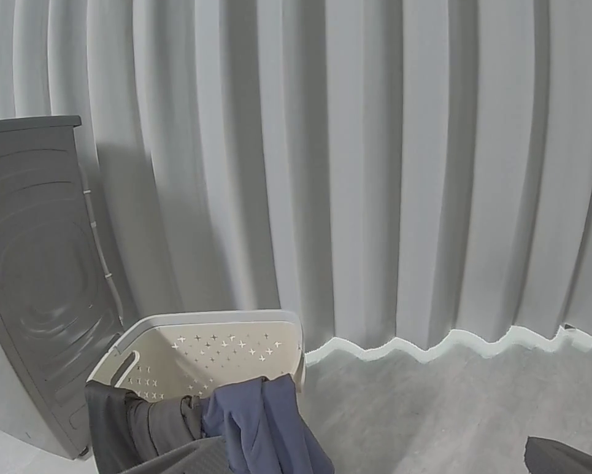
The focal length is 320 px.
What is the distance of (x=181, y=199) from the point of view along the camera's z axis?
39.54 inches

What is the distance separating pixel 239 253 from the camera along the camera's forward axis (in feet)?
3.21

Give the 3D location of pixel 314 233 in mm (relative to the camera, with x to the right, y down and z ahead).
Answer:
(53, -11, 947)

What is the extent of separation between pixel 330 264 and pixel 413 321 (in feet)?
1.08

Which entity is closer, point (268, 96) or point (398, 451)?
point (398, 451)

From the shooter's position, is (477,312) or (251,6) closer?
(251,6)

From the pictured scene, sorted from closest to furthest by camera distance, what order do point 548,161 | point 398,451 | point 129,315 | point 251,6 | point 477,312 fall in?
1. point 398,451
2. point 548,161
3. point 251,6
4. point 477,312
5. point 129,315

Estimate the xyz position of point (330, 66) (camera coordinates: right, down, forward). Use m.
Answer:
(0.078, -0.473, 0.837)

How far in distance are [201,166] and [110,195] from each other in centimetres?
32.4

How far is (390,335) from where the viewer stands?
102.8cm

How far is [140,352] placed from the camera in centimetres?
64.8

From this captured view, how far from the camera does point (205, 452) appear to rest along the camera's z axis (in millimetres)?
87

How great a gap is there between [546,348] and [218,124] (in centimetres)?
129.2

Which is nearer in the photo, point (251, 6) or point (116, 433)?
point (116, 433)

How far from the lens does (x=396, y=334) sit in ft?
3.38

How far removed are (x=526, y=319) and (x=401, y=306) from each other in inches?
18.16

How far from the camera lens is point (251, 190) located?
0.95 metres

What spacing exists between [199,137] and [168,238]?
0.32 meters

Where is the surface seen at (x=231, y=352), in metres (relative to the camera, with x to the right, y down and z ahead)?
(-0.150, 0.253, 0.691)

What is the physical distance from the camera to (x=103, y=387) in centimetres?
45.8

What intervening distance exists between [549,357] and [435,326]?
0.44 meters

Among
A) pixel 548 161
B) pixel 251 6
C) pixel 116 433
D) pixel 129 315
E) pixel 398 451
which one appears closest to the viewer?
pixel 116 433

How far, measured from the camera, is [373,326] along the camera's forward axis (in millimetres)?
992
